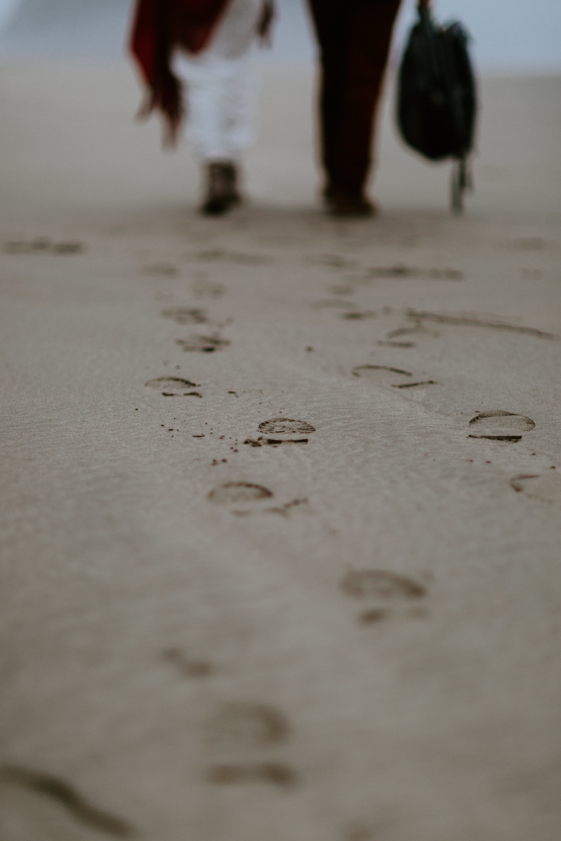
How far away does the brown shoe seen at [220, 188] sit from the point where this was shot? 3.01 metres
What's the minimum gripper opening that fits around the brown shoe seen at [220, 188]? 0.08 metres
